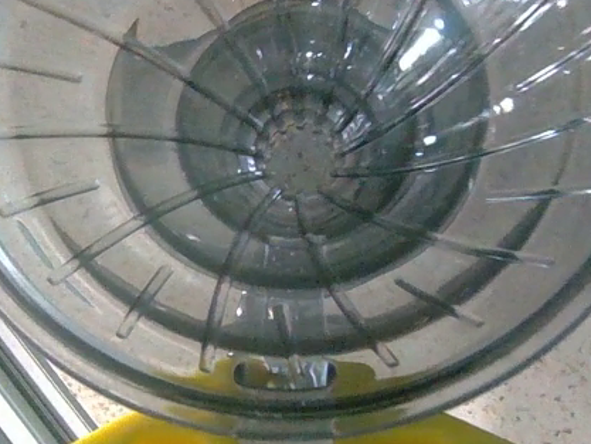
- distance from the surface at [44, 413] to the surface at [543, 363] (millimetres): 214
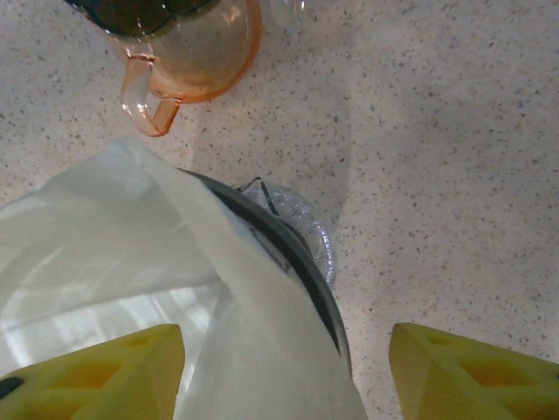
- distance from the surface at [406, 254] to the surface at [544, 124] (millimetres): 126
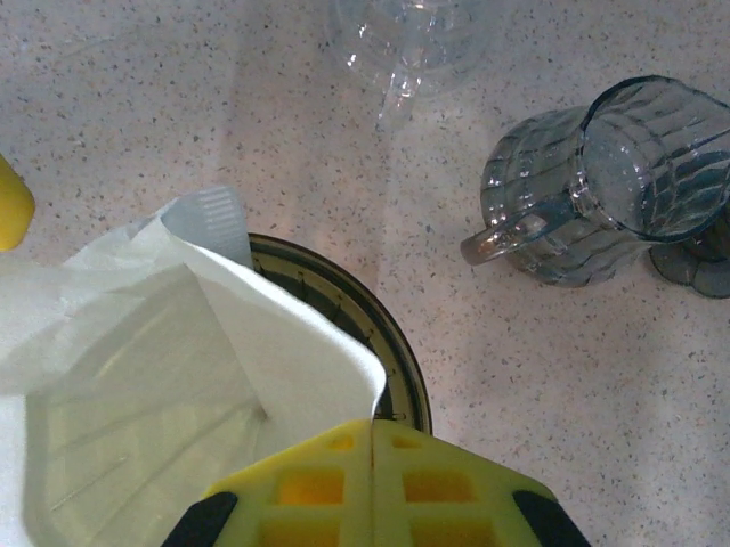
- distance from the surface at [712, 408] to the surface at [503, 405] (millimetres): 143
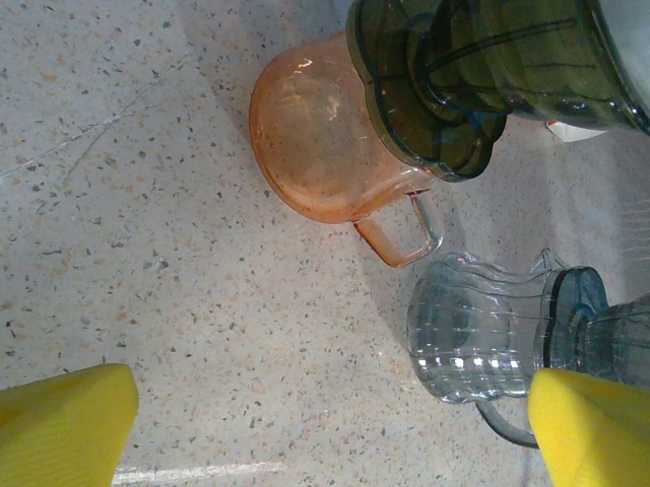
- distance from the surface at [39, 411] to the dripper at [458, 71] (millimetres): 154
